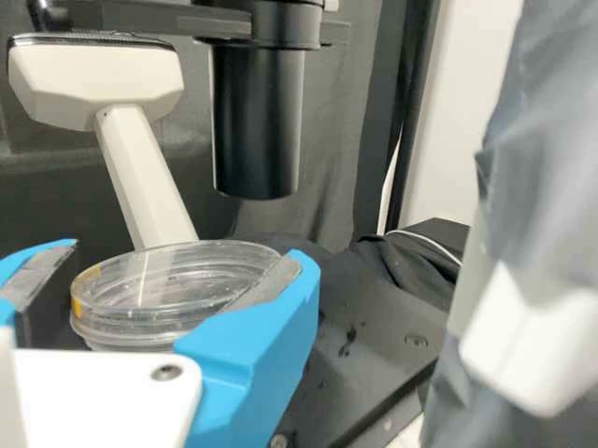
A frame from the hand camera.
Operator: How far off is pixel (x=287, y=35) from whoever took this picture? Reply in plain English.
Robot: That's 0.162 m.
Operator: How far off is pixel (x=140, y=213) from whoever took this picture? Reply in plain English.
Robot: That's 0.302 m.
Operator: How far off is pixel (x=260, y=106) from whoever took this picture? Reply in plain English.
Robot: That's 0.175 m.
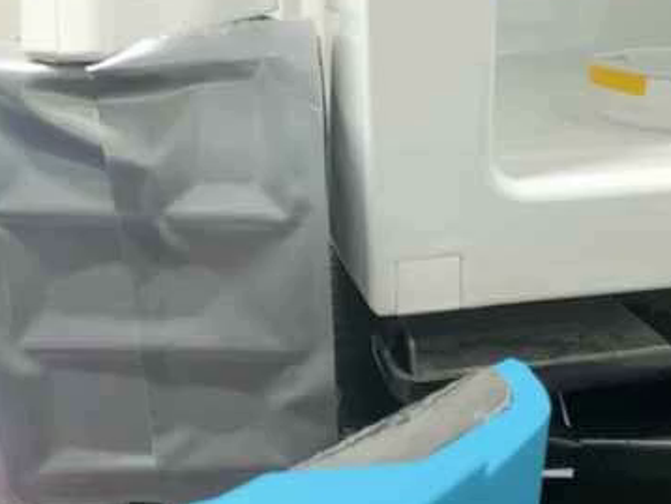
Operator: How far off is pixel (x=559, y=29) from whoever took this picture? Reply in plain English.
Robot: That's 0.490 m.
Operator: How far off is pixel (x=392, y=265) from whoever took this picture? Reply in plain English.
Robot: That's 0.232 m.
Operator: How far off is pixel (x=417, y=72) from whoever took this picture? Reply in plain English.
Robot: That's 0.216 m.
